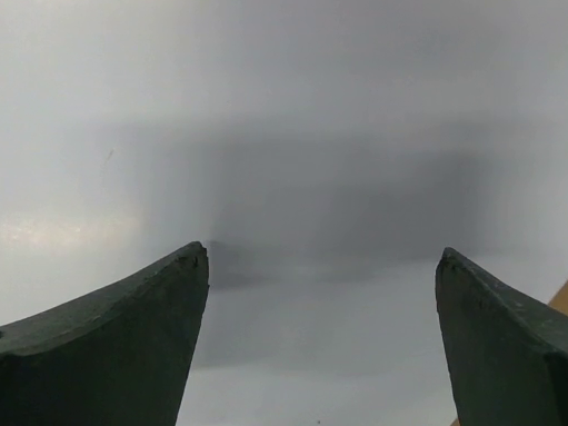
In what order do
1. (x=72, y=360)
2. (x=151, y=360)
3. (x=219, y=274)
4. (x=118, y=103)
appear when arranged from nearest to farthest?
(x=72, y=360) < (x=151, y=360) < (x=118, y=103) < (x=219, y=274)

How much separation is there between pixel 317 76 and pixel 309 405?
0.427 ft

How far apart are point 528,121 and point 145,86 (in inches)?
4.92

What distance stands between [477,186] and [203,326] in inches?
4.34

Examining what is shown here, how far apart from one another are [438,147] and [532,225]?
0.051 meters

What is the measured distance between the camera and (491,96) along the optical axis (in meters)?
0.151

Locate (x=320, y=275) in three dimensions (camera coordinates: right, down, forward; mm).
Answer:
(14, 22, 173)

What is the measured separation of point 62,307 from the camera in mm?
99

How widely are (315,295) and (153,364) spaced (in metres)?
0.077

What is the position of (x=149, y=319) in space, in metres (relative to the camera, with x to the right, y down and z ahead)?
(-0.029, 0.023, 0.108)

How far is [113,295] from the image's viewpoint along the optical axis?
4.09 inches

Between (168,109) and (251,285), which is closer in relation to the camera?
(168,109)

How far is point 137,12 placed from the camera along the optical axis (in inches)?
5.40

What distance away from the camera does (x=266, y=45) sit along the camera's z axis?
0.142m

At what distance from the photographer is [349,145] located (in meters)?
0.155

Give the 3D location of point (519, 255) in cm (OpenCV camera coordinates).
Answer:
(9.0, 1.6, 17.5)

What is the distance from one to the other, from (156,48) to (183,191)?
4.4 centimetres

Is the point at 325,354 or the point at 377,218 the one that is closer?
the point at 377,218

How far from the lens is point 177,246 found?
16.5 cm

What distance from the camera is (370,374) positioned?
0.193 metres

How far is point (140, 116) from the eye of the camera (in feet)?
0.486

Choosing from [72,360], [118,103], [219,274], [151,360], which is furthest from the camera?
[219,274]
